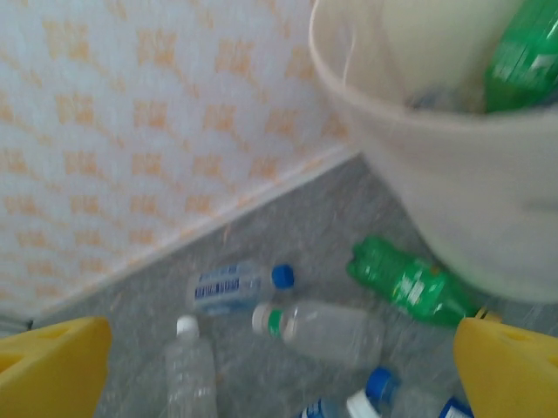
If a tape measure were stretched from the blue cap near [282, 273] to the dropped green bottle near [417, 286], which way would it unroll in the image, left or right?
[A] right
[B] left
A

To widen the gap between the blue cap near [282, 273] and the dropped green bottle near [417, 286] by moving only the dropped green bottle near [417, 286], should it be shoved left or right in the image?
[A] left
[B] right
B

